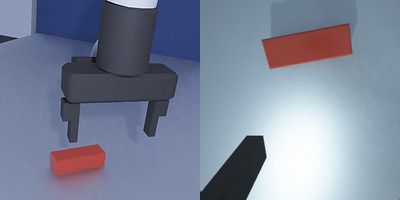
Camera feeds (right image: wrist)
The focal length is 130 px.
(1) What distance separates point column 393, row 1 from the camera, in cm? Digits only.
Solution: 11.8
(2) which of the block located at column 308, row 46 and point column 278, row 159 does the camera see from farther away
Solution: point column 278, row 159
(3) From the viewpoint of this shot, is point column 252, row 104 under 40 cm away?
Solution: yes
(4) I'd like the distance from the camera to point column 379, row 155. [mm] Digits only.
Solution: 201
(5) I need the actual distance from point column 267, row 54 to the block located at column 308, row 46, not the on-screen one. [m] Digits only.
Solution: 0.042
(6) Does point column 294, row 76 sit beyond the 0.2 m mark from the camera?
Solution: no
